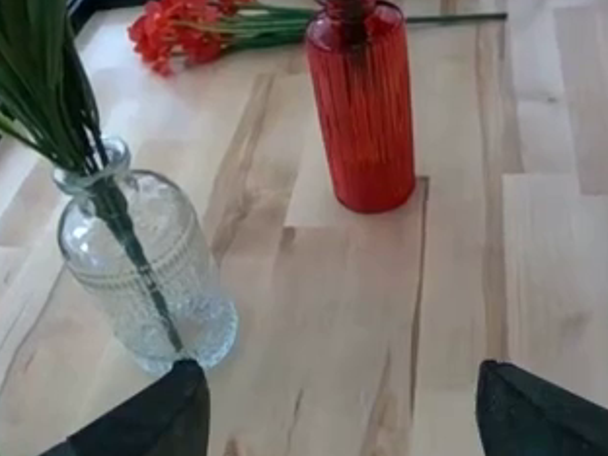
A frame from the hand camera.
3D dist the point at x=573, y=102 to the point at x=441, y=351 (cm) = 21.7
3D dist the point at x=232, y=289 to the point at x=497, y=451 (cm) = 28.1
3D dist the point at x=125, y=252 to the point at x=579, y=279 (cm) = 22.8
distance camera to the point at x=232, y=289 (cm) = 36.8
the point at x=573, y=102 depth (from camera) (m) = 0.431
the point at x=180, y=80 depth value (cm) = 54.5
